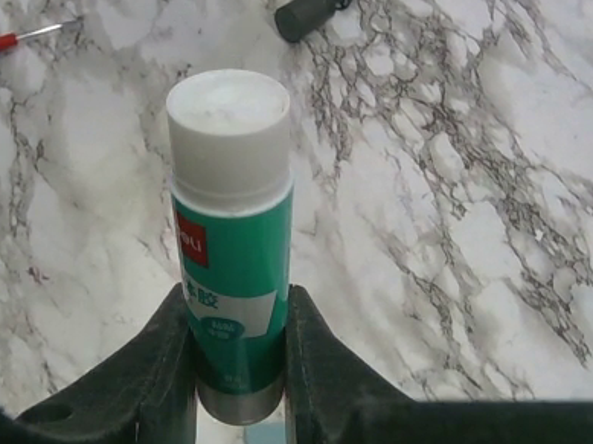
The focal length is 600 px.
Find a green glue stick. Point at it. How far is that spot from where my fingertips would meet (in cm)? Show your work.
Where the fingertips would meet: at (247, 299), depth ≈ 14.9 cm
Green glue stick: at (227, 113), depth ≈ 8.1 cm
Ahead = object depth - fingertip depth = 8.1 - 14.9 = -6.8 cm
Right of the fingertips ≈ 0.0 cm
Down from the fingertips ≈ -3.4 cm
Total distance = √(ahead² + right² + down²) = √((-6.8)² + 0.0² + (-3.4)²) = 7.6 cm
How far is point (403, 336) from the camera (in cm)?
37.5
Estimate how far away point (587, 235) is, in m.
0.418
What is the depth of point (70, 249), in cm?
37.7
